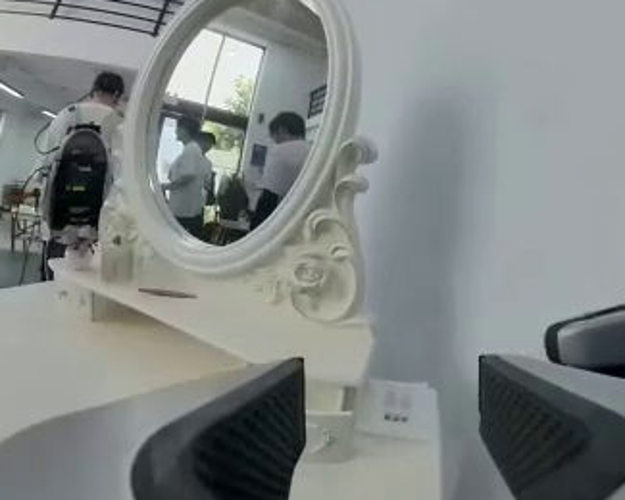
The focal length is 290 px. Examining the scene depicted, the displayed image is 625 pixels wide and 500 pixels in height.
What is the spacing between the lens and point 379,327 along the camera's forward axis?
0.85 meters

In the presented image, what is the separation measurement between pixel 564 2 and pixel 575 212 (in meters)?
0.46

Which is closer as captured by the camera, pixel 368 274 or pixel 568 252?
pixel 568 252

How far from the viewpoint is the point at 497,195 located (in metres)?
0.50

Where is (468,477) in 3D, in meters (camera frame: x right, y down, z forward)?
(0.315, 0.532, 0.509)

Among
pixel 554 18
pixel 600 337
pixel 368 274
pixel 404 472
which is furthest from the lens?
pixel 368 274

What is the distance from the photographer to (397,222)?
81.1 cm

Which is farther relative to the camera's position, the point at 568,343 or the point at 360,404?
the point at 360,404

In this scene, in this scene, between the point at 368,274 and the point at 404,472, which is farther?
the point at 368,274

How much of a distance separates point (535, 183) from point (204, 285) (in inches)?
26.17

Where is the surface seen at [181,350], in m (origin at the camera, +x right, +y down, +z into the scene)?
(-0.246, 0.186, 0.535)

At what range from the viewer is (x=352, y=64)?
42.7cm

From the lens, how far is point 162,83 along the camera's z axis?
0.63m

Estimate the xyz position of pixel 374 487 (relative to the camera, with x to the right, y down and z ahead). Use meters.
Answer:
(0.053, 0.266, 0.275)

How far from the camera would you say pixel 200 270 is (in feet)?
1.84

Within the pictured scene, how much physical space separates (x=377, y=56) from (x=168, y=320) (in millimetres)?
1112

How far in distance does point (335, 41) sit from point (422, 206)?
18.08 inches

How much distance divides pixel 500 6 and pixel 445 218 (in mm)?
570

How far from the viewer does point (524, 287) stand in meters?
0.44

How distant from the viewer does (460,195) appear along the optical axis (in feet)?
1.95

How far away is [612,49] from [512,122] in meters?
0.24

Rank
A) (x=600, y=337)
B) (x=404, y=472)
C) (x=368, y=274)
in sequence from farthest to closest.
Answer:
(x=368, y=274), (x=404, y=472), (x=600, y=337)

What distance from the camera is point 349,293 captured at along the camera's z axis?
47.0 cm
